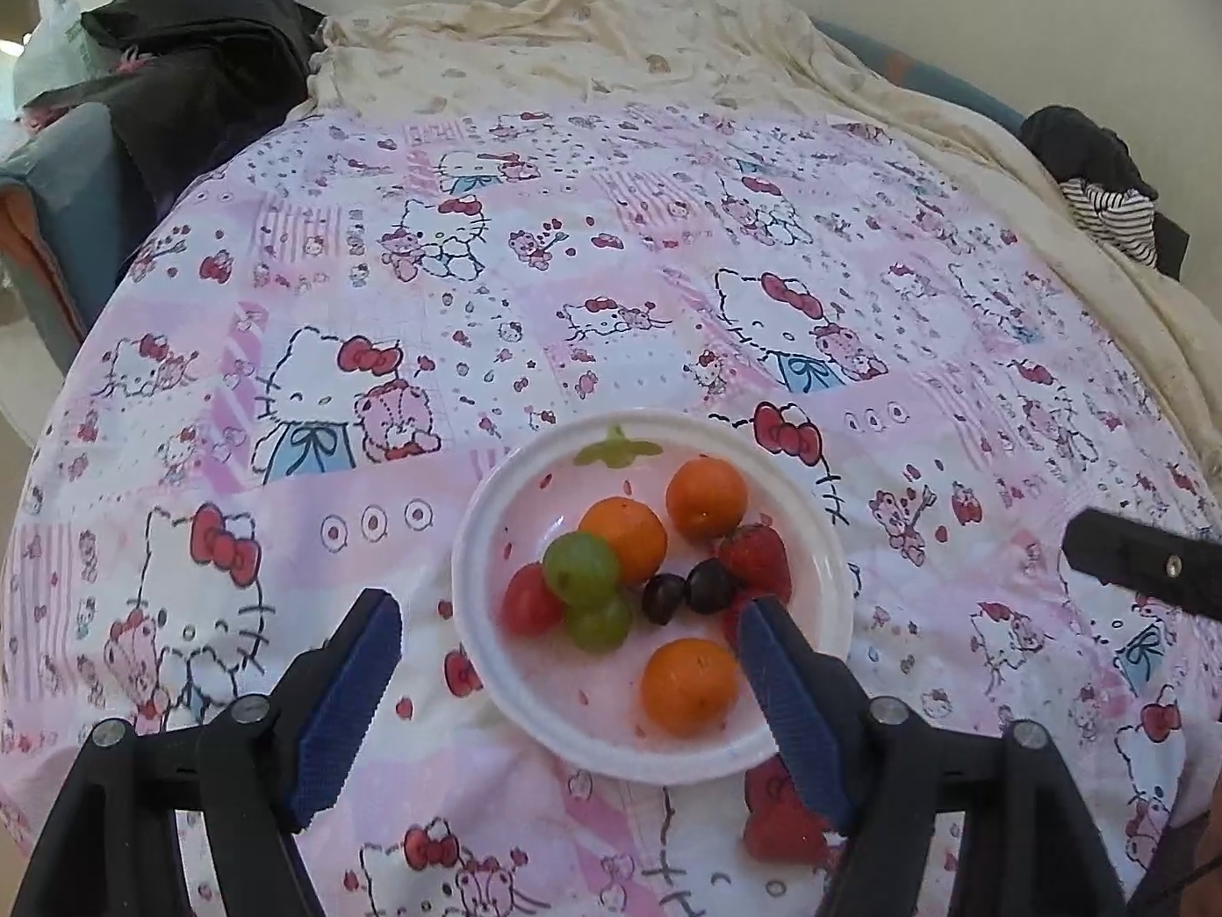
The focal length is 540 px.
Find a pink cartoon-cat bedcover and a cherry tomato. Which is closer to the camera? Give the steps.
Pink cartoon-cat bedcover: at (388, 333), depth: about 34.6 cm
Cherry tomato: at (528, 597), depth: about 23.4 cm
Compare the depths: 23.4 < 34.6
Answer: cherry tomato
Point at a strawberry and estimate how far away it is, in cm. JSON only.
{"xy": [757, 554], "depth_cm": 25.6}
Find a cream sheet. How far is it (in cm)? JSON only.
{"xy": [609, 43], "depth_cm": 97.0}
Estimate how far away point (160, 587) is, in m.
0.207
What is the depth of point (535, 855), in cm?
17.8
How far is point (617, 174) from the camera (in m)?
0.509
